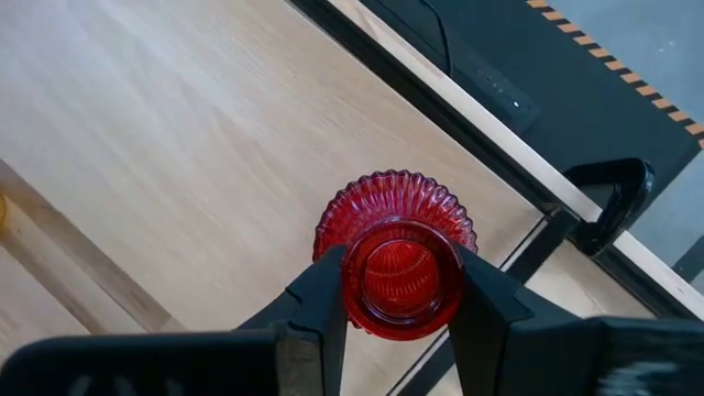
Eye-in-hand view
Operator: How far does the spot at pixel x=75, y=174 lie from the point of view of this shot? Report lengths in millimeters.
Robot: ~228 millimeters
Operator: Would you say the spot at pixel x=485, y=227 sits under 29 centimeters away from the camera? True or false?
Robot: True
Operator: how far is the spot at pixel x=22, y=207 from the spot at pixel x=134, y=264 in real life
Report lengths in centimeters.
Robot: ~28.2 centimeters
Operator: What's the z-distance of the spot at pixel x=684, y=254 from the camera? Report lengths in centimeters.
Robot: ~111.8 centimeters
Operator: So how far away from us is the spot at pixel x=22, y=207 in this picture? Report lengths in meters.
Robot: ~0.388 meters
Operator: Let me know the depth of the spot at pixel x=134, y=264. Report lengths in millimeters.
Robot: ~225 millimeters
